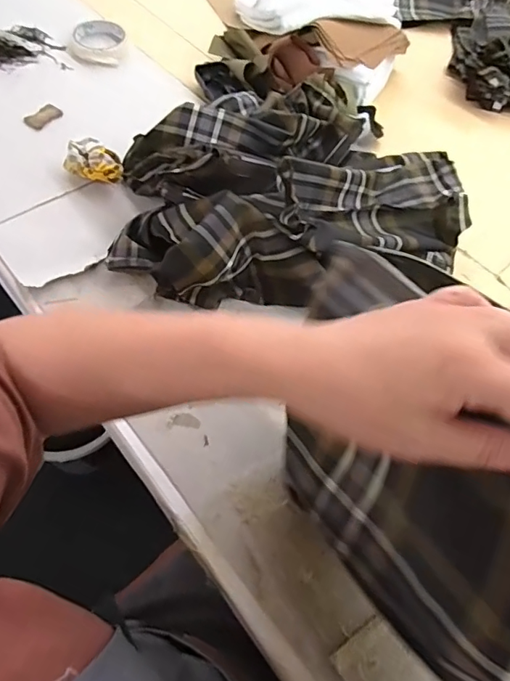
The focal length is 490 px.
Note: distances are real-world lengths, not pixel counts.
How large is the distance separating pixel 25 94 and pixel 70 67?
0.090 meters

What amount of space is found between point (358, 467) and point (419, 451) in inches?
4.96

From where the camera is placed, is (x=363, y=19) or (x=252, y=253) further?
(x=363, y=19)

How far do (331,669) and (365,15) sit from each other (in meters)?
0.803

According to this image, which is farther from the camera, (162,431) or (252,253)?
(252,253)

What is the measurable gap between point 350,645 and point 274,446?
156 mm

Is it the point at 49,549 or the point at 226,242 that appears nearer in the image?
the point at 226,242

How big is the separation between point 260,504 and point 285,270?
237 millimetres

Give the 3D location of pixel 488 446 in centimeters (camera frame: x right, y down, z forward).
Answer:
(10.1, 4.5, 22.5)

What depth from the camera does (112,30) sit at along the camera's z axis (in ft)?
2.470

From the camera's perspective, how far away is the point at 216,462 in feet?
1.466

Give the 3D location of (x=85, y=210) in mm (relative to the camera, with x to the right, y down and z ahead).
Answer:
(-206, -158, 572)

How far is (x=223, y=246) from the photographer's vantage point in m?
0.478

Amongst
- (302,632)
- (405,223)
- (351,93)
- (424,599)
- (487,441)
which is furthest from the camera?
(351,93)

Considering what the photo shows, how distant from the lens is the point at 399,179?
590mm

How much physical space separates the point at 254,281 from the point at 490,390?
359mm

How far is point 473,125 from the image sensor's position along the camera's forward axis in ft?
2.584

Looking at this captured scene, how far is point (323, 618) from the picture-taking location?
1.321ft

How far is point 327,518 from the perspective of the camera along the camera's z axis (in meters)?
0.360

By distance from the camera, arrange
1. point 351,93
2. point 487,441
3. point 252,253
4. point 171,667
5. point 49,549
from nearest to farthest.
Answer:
point 487,441, point 171,667, point 252,253, point 351,93, point 49,549

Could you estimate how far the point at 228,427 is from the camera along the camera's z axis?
1.514ft

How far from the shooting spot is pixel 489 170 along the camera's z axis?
82.2 cm

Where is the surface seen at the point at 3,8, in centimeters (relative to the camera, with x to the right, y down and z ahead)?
(-42.7, -56.4, 76.2)
